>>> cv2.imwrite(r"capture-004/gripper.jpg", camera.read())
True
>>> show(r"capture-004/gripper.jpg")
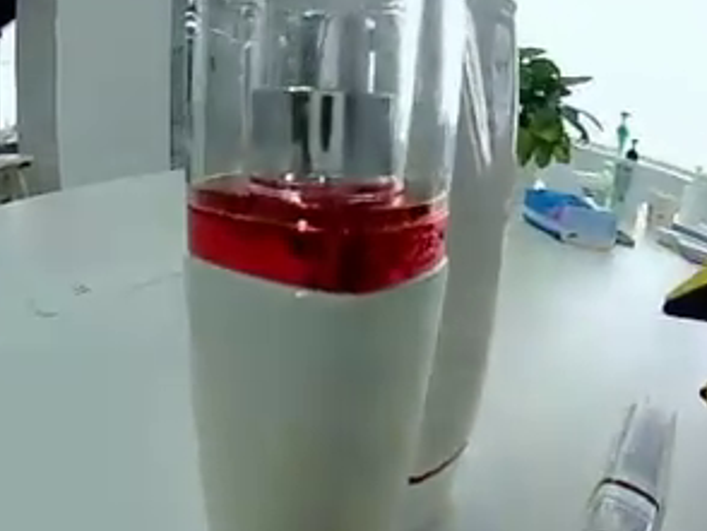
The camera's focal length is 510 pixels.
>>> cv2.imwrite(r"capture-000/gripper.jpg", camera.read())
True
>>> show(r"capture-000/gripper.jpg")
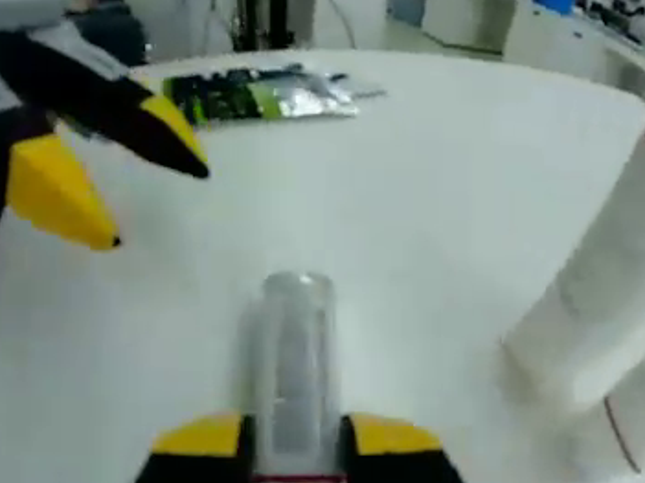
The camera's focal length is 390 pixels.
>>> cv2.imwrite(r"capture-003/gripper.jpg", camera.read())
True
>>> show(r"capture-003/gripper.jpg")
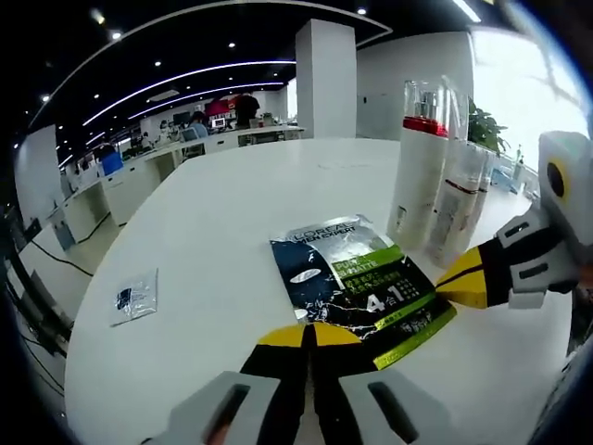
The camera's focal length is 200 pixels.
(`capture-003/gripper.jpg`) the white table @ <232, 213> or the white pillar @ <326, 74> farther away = The white pillar.
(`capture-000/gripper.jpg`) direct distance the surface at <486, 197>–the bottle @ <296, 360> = 19.4 centimetres.
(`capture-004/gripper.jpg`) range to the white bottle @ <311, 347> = 7.1 centimetres.
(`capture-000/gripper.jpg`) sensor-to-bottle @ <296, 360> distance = 12.4 centimetres.
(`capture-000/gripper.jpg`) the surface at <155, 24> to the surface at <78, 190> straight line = 161.5 centimetres.
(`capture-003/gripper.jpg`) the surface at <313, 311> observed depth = 12.9 centimetres.
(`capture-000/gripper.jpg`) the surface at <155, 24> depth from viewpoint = 131.2 centimetres.
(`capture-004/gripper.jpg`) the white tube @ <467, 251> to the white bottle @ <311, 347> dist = 7.8 centimetres.
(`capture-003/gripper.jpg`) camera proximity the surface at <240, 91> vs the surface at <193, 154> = The surface at <193, 154>.
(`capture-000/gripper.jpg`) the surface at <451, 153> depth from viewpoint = 29.1 centimetres.
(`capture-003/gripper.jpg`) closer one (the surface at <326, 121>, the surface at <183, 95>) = The surface at <326, 121>.
